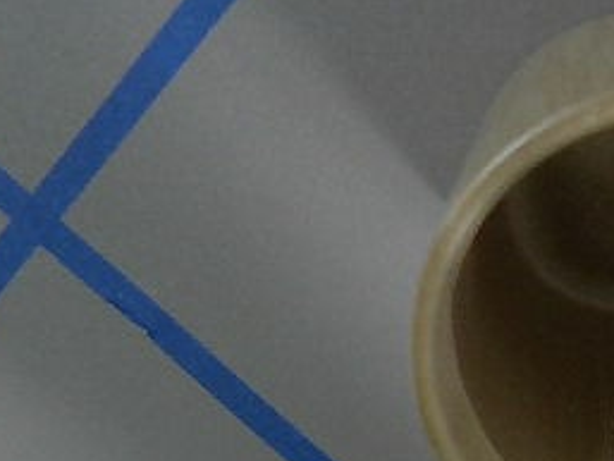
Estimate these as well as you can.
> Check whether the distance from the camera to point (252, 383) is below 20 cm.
No.
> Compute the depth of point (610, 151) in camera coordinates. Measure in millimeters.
268 mm.
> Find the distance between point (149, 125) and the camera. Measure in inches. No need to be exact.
12 in.
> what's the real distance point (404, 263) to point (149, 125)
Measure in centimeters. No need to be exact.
8 cm.
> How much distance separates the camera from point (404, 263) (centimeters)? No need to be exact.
29 cm.
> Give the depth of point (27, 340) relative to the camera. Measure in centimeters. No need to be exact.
33 cm.
